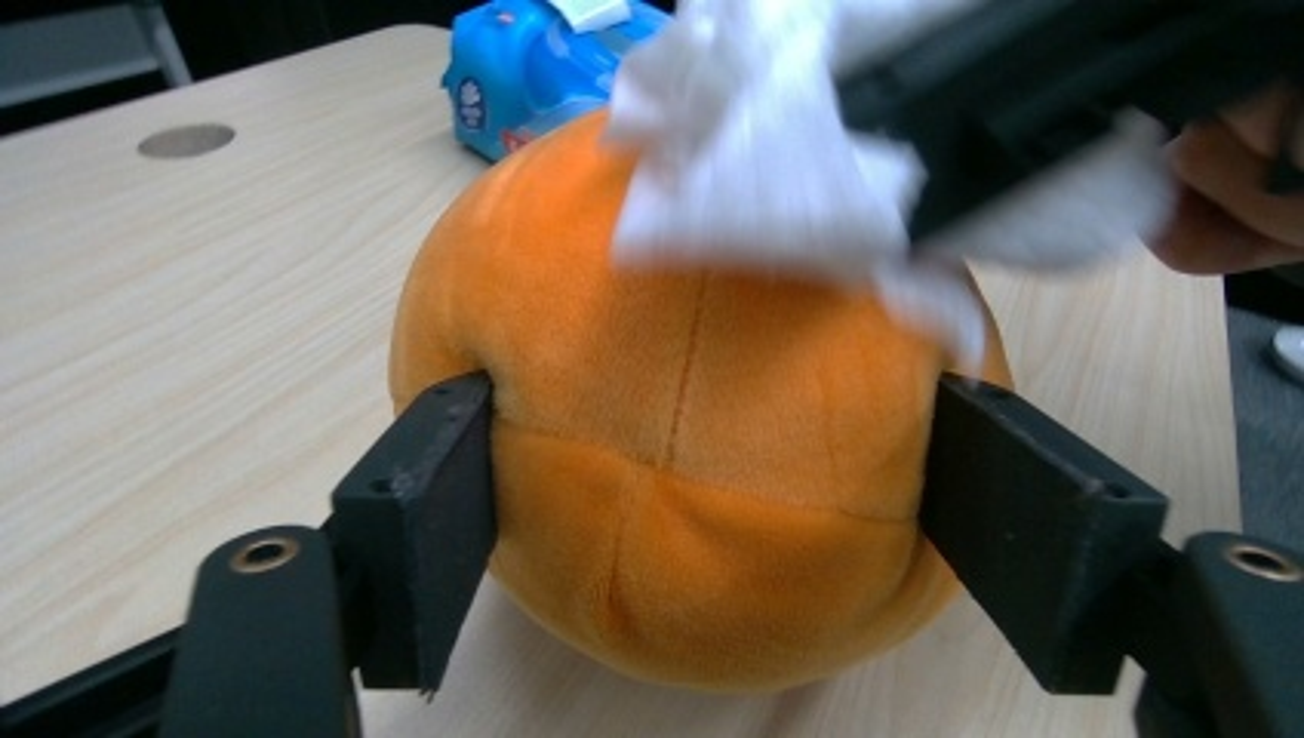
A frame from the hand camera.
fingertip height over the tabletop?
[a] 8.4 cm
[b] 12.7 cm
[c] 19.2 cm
[a] 8.4 cm
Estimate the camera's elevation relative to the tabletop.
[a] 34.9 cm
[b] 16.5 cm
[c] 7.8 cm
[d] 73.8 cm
[b] 16.5 cm
